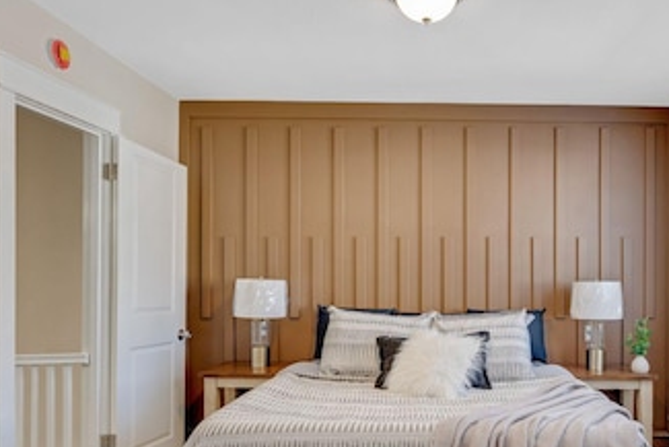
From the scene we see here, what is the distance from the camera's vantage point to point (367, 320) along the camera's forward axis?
11.1ft

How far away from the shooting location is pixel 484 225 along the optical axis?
13.0 feet

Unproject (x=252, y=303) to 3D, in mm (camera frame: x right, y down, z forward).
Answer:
(-496, 529, 3816)

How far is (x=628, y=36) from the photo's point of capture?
2826mm

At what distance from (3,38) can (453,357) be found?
7.78 feet

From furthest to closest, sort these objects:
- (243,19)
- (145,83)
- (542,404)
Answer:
(145,83), (243,19), (542,404)

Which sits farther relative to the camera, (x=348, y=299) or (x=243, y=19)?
(x=348, y=299)

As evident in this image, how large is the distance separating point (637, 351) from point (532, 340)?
0.74 metres

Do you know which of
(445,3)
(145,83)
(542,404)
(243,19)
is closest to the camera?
(542,404)

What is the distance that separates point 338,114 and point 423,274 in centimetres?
126

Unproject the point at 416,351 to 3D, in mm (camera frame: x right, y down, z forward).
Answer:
(423, 646, 2836)

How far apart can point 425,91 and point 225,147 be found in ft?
4.81

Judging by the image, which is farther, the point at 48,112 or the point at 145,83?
the point at 145,83

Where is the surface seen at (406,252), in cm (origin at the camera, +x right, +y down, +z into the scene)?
(52, 21, 404)

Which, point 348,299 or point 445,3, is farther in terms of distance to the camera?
point 348,299

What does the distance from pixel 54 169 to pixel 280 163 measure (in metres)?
1.34

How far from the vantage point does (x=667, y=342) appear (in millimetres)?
3684

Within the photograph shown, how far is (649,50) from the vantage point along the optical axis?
2.97 m

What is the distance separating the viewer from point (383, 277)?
4039mm

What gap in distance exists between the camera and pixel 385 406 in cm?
230

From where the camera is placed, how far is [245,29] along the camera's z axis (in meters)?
3.11

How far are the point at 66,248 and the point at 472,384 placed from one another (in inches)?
93.0

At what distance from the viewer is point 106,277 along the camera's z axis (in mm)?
3388
